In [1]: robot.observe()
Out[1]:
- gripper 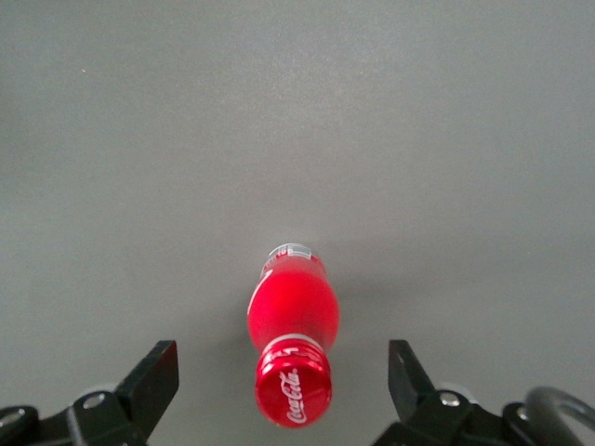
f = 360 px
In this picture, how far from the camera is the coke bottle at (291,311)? Somewhere near 16.3 centimetres.
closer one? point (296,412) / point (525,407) Point (525,407), it seems.
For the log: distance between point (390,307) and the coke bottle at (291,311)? It comes to 17.1 centimetres.
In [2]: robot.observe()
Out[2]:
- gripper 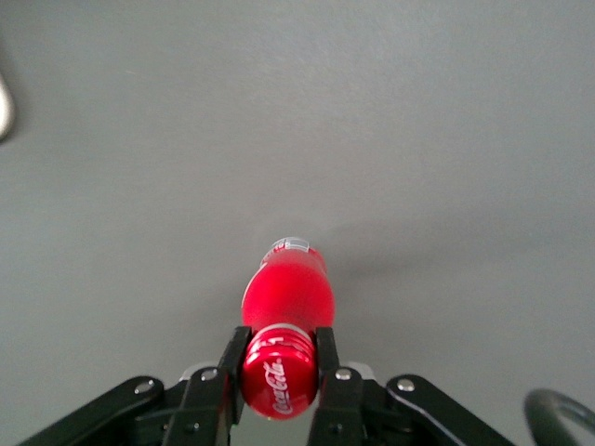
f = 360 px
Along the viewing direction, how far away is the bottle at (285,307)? It's 16.0 centimetres away.
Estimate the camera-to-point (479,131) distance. 31.8 centimetres or so.
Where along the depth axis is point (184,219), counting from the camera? 33.5 centimetres or so.
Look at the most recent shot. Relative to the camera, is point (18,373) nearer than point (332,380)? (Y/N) N
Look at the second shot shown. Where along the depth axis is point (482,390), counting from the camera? It's about 35.8 centimetres away.
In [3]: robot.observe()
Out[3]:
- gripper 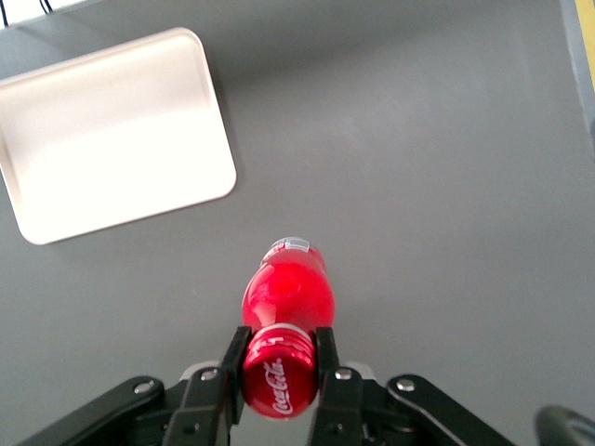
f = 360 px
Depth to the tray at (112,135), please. 57.5 centimetres or so.
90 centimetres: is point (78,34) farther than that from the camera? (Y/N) N
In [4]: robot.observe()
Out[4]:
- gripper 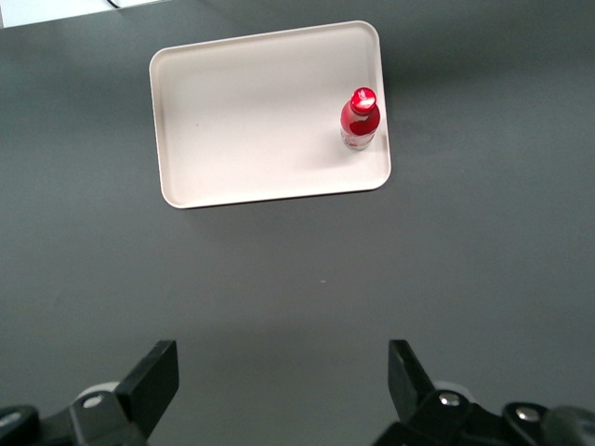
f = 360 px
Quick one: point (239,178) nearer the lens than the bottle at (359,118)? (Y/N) N
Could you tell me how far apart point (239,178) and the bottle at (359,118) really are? Roughly 24.1 centimetres in a straight line.
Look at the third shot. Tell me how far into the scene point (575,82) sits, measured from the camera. That's 53.3 centimetres.
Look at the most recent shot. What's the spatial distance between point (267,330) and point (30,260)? roughly 44.0 centimetres
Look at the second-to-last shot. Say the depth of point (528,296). About 55.9 centimetres from the camera.
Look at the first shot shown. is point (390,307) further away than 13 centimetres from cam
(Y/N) Y
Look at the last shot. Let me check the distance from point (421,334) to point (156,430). Somewhere around 48.4 centimetres.
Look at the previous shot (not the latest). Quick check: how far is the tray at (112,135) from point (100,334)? Approximately 33.5 centimetres.
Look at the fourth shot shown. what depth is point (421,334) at Maybe 57.3 centimetres.
